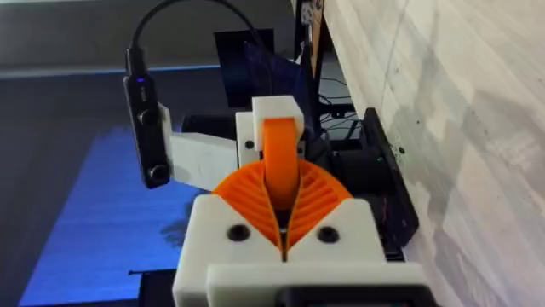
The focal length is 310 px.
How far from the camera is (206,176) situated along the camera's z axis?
32.6 cm

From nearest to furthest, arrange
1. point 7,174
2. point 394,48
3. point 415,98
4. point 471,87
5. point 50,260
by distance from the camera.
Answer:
point 471,87, point 415,98, point 394,48, point 50,260, point 7,174

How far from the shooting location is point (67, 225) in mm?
2651

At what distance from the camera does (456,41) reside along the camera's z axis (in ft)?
0.905

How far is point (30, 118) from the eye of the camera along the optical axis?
3302 mm

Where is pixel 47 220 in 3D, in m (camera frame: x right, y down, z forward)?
(-1.972, 0.617, 2.673)

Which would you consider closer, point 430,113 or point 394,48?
point 430,113

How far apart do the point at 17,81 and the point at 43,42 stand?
0.679 meters

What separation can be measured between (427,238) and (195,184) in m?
0.259

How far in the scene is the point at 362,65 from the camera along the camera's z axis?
530mm

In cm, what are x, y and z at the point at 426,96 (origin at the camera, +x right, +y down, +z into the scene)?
(16.0, -5.6, 33.2)

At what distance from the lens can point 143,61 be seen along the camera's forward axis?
308 mm

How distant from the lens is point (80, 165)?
299.6 centimetres

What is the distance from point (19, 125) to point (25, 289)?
175.1 centimetres

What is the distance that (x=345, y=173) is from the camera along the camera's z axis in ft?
1.374

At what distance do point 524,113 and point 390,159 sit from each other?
0.213m

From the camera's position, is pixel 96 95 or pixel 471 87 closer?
pixel 471 87
